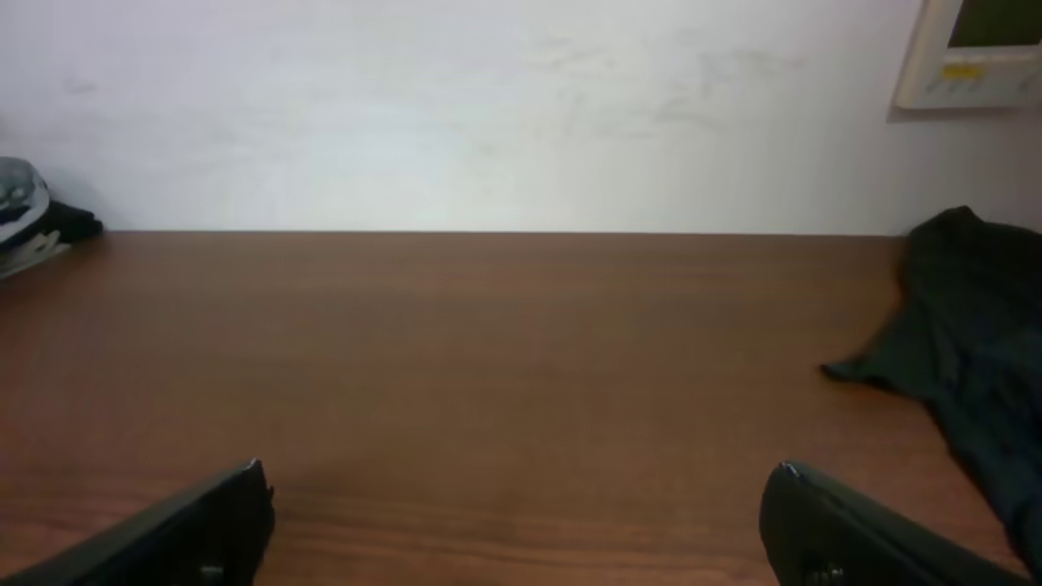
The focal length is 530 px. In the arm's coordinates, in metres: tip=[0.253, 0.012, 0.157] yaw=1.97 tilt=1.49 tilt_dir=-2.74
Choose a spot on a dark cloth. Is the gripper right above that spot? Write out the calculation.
Dark cloth: pixel (953, 355)
Where the gripper would land: below the image
Gap right in the image ~ 0.307 m
Gap up in the image ~ 0.242 m
Image right, in the arm's axes = (cos(yaw), sin(yaw)) = (cos(1.97), sin(1.97)) = (-0.389, 0.921)
Image up, in the arm's axes = (-sin(yaw), cos(yaw)) = (-0.921, -0.389)
Move = gap right * image right + gap up * image up = 0.307 * (-0.389, 0.921) + 0.242 * (-0.921, -0.389) = (-0.342, 0.189) m
New position = tip + move = (0.253, 0.012) + (-0.342, 0.189) = (-0.089, 0.201) m
Distance to move = sqrt((-0.342)**2 + 0.189**2) = 0.391 m
Lined up (within 0.02 m)? 0.391 >= 0.02, so no
